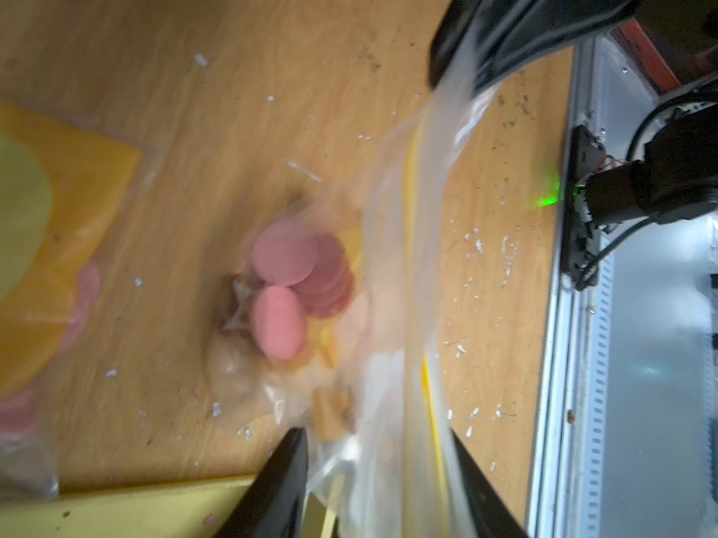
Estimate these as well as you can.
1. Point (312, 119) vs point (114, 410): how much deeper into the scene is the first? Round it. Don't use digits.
seven centimetres
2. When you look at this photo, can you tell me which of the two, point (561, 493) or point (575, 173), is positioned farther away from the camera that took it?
point (575, 173)
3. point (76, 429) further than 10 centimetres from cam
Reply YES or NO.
YES
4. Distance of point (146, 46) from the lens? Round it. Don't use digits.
eighteen centimetres
